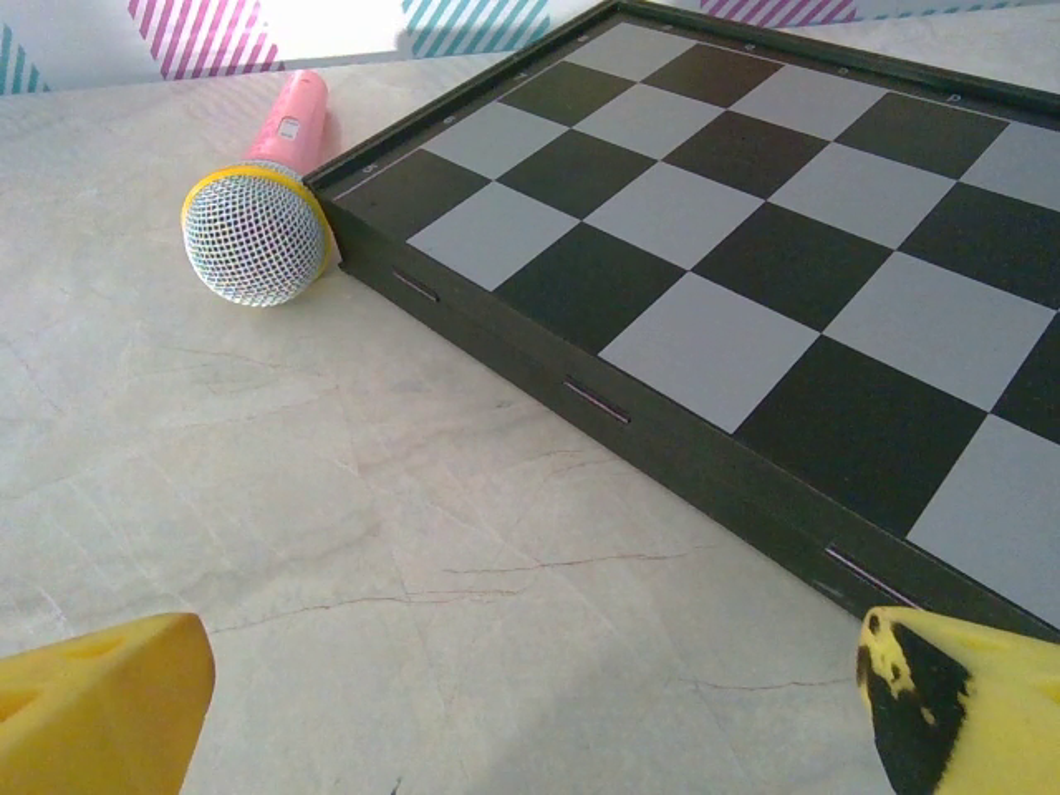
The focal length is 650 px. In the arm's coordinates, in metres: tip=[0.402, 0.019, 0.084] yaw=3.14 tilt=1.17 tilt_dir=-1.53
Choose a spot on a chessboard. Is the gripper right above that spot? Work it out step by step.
Chessboard: pixel (746, 249)
Spot straight below the gripper: (563, 761)
Error right in the picture ~ 0.061 m
Error up in the picture ~ 0.120 m
Picture right, in the arm's axes = (cos(yaw), sin(yaw)) = (cos(3.14), sin(3.14)) = (-1.000, 0.002)
Picture up, in the arm's axes = (-sin(yaw), cos(yaw)) = (-0.002, -1.000)
Move = error right * picture right + error up * picture up = 0.061 * (-1.000, 0.002) + 0.120 * (-0.002, -1.000) = (-0.061, -0.120) m
New position = tip + move = (0.402, 0.019) + (-0.061, -0.120) = (0.341, -0.101) m
Distance to move = sqrt((-0.061)**2 + (-0.120)**2) = 0.135 m
Lined up (within 0.02 m)? 0.135 >= 0.02, so no
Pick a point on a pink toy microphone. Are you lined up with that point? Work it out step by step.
Pink toy microphone: pixel (257, 224)
Spot straight below the gripper: (563, 761)
Error right in the picture ~ -0.097 m
Error up in the picture ~ 0.160 m
Picture right, in the arm's axes = (cos(yaw), sin(yaw)) = (cos(3.14), sin(3.14)) = (-1.000, 0.002)
Picture up, in the arm's axes = (-sin(yaw), cos(yaw)) = (-0.002, -1.000)
Move = error right * picture right + error up * picture up = -0.097 * (-1.000, 0.002) + 0.160 * (-0.002, -1.000) = (0.097, -0.160) m
New position = tip + move = (0.402, 0.019) + (0.097, -0.160) = (0.499, -0.141) m
Distance to move = sqrt(0.097**2 + (-0.160)**2) = 0.187 m
Lined up (within 0.02 m)? 0.187 >= 0.02, so no
